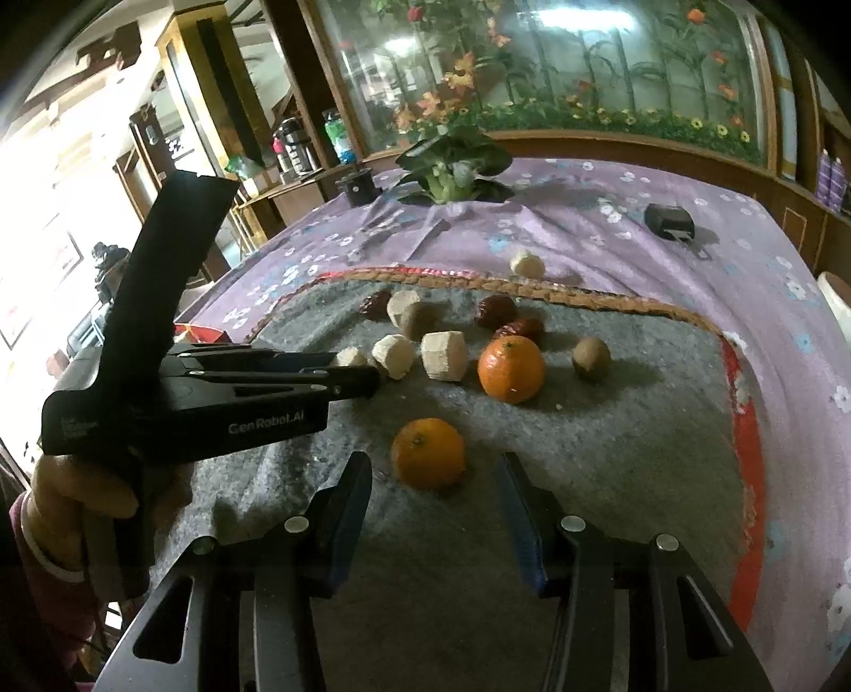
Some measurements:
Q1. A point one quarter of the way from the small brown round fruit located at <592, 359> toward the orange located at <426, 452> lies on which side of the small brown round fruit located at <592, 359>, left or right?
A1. Left

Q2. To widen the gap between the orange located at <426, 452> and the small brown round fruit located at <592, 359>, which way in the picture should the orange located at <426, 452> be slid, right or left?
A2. Left

